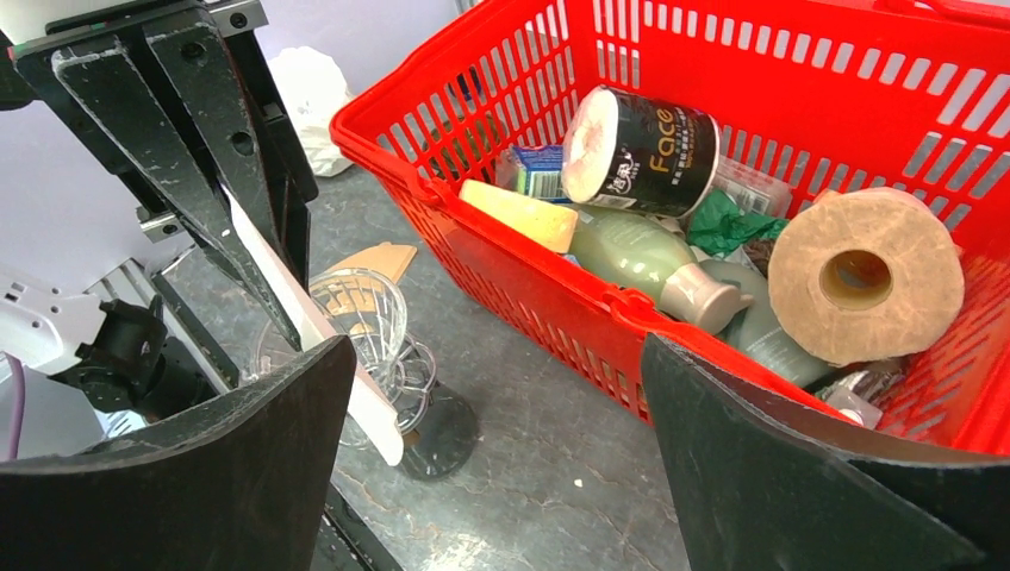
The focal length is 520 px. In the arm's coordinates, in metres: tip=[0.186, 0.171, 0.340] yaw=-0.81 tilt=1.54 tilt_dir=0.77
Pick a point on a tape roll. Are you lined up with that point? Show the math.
Tape roll: pixel (864, 264)
Where the gripper would land if lowered vertically: (589, 555)
Offset right in the picture: about 0.214 m
Offset up in the picture: about 0.143 m
Picture right, in the arm's axes = (cos(yaw), sin(yaw)) = (cos(-0.81), sin(-0.81)) = (0.689, -0.724)
Picture up, in the arm's axes = (-sin(yaw), cos(yaw)) = (0.724, 0.689)
Move = offset right * picture right + offset up * picture up = 0.214 * (0.689, -0.724) + 0.143 * (0.724, 0.689) = (0.251, -0.056) m
Goal = tip + move = (0.186, 0.171) + (0.251, -0.056) = (0.437, 0.115) m
Length of the move = sqrt(0.251^2 + (-0.056)^2) = 0.257 m
Lined up (within 0.02 m)? 0.257 >= 0.02, so no
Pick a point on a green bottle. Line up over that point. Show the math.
Green bottle: pixel (625, 249)
Where the gripper would land if lowered vertically: (589, 555)
Offset right in the picture: about 0.065 m
Offset up in the picture: about 0.220 m
Picture right, in the arm's axes = (cos(yaw), sin(yaw)) = (cos(-0.81), sin(-0.81)) = (0.689, -0.724)
Picture up, in the arm's axes = (-sin(yaw), cos(yaw)) = (0.724, 0.689)
Move = offset right * picture right + offset up * picture up = 0.065 * (0.689, -0.724) + 0.220 * (0.724, 0.689) = (0.204, 0.105) m
Goal = tip + move = (0.186, 0.171) + (0.204, 0.105) = (0.390, 0.276) m
Length of the move = sqrt(0.204^2 + 0.105^2) = 0.229 m
Already lined up (within 0.02 m)? 0.229 >= 0.02, so no
